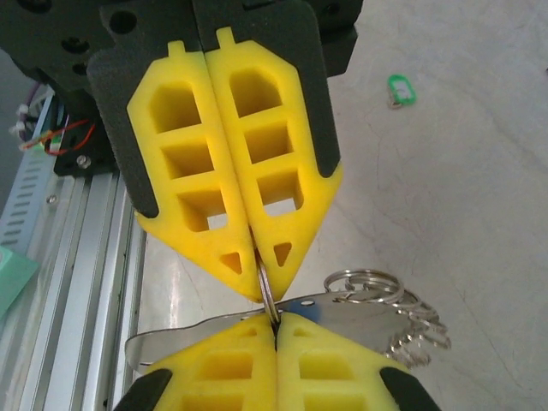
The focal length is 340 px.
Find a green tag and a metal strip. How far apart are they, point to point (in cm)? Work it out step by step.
Green tag: pixel (402, 92), depth ≈ 36.5 cm
Metal strip: pixel (65, 391), depth ≈ 24.8 cm
Difference in the image plane ≈ 39.7 cm
Depth difference = 36.5 - 24.8 = 11.7 cm
Total distance = √(difference in the image plane² + depth difference²) = √(39.7² + 11.7²) = 41.4 cm
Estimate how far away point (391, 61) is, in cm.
39.7
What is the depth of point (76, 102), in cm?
35.1
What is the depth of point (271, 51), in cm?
7.6
